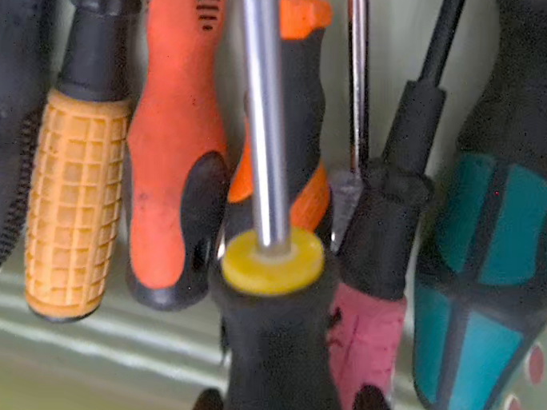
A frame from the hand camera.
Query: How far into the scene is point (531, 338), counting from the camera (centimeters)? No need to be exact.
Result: Roughly 12 centimeters from the viewpoint.
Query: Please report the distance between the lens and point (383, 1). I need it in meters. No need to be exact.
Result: 0.12 meters or so.
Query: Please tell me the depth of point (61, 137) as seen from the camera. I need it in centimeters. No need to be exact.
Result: 13 centimeters.
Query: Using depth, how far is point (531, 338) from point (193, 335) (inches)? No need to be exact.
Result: Estimated: 4 inches.
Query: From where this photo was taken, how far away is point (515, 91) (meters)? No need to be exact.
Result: About 0.11 meters.
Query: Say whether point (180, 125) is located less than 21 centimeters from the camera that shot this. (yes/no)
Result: yes
